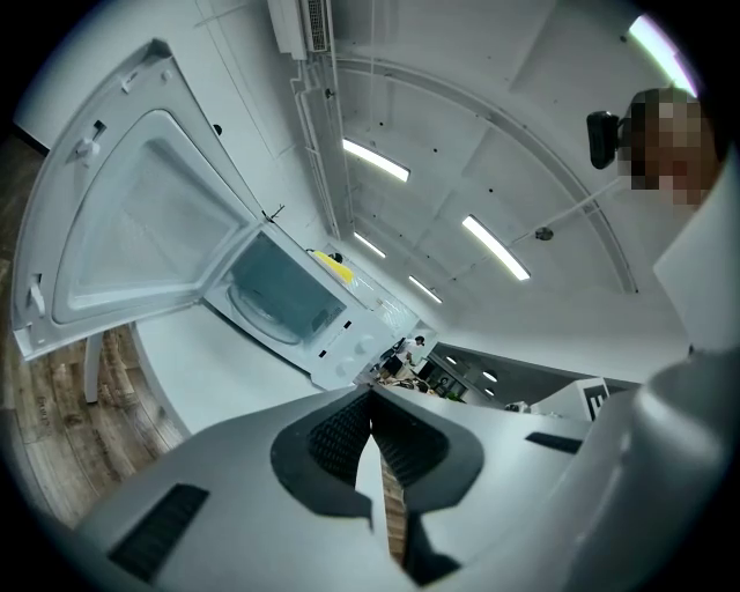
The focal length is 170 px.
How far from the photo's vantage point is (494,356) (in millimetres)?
3240

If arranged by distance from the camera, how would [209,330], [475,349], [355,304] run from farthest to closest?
[475,349] > [355,304] > [209,330]

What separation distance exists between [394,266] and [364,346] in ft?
16.638

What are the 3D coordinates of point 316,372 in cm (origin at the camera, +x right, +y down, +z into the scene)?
(-13.6, 19.5, 42.0)

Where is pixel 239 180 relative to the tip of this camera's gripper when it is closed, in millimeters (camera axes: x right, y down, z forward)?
(-173, -203, 58)

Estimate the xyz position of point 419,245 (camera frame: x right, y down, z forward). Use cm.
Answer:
(126.0, -130.6, 419.0)

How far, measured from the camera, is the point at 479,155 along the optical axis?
5.573ft

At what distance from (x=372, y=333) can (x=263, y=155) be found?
345.8 centimetres

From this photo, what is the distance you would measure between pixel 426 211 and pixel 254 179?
3206 millimetres

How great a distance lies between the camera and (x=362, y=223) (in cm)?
506.1

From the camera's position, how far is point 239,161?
1883 mm

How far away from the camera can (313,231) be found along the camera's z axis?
4.768m

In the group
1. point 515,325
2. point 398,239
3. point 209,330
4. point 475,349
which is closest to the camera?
point 209,330

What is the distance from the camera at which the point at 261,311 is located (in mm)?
451

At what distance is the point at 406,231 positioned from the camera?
13.466ft

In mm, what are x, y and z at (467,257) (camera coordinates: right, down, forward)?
(2088, -854, 3354)

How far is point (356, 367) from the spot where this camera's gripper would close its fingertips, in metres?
0.352

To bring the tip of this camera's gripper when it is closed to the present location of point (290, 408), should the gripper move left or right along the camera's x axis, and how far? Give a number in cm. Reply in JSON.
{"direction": "left", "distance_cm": 4.6}

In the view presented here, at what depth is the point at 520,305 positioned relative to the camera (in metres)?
3.000

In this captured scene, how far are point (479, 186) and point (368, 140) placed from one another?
79.57 inches

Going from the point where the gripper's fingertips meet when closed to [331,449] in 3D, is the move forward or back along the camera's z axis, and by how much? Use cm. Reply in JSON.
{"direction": "back", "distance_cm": 4.3}

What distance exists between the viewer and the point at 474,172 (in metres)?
1.946

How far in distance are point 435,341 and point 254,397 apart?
532.5 centimetres

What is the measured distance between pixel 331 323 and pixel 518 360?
3.871 metres

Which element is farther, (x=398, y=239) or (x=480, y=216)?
(x=398, y=239)

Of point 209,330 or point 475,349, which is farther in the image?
point 475,349
